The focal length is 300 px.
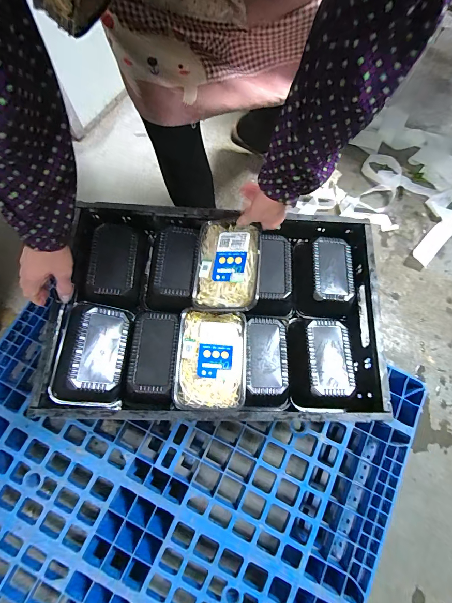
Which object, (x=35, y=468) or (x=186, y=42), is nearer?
(x=186, y=42)

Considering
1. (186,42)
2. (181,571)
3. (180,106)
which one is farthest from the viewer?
(181,571)

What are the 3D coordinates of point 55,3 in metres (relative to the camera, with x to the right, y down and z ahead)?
(-0.144, -0.253, 0.257)

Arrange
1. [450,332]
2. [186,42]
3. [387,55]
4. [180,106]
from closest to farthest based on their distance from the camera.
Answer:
[387,55]
[186,42]
[180,106]
[450,332]

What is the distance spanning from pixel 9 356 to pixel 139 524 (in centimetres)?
48.9

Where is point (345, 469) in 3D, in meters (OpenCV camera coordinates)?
(0.292, 0.410, 0.738)

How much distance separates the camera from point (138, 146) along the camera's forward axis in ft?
3.666

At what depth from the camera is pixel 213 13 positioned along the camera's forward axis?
431 millimetres

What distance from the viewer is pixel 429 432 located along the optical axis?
87.0 centimetres

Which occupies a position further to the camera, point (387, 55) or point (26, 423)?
point (26, 423)

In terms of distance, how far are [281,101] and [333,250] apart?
11.66 inches

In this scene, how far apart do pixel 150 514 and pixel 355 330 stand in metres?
0.595

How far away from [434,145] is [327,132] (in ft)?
3.392

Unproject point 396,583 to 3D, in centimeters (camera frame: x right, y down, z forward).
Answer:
(44.3, 72.9, 78.4)

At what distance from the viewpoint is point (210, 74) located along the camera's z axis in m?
0.485

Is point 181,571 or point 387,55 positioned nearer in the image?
point 387,55

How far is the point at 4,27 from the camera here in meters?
0.246

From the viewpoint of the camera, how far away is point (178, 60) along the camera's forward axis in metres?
0.458

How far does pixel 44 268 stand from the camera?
17.44 inches

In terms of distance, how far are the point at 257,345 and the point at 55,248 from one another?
0.363 m

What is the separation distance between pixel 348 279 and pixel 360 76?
373mm

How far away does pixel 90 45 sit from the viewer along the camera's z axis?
100.5 cm

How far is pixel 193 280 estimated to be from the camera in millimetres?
569
